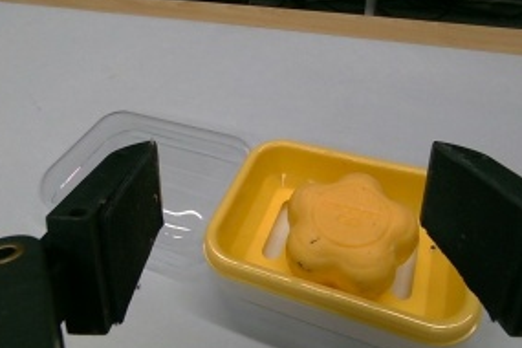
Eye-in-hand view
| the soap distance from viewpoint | 7.2 in. |
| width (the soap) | 2.5 in. |
